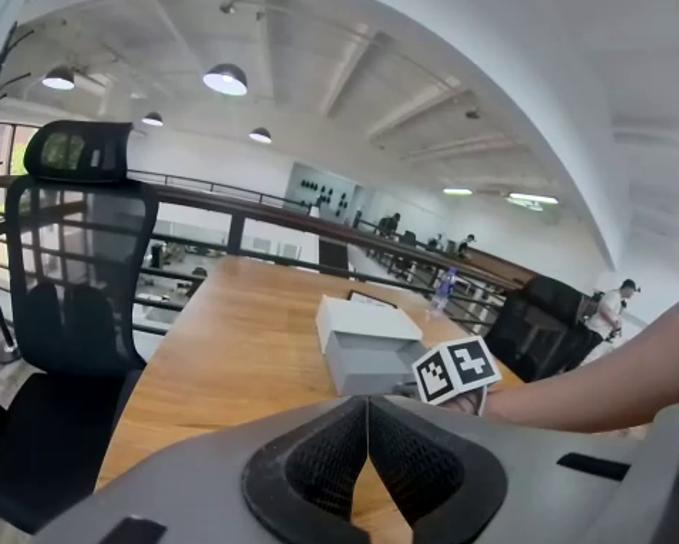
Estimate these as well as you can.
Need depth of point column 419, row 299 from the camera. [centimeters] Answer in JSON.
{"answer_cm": 106.7}
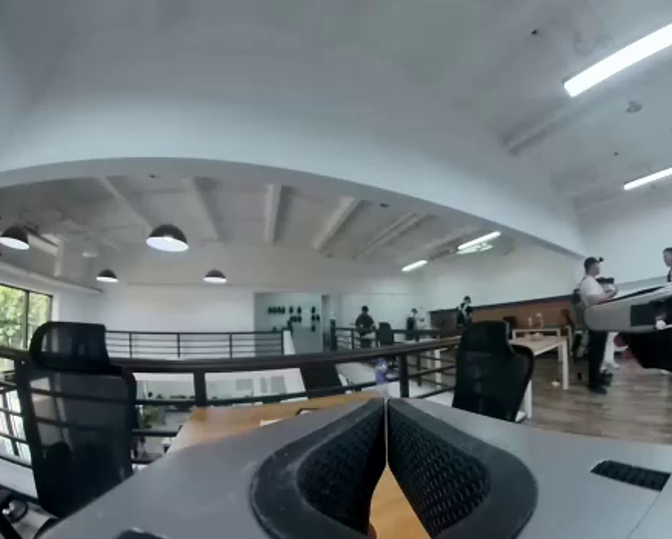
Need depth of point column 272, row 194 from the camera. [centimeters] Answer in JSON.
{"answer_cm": 453.1}
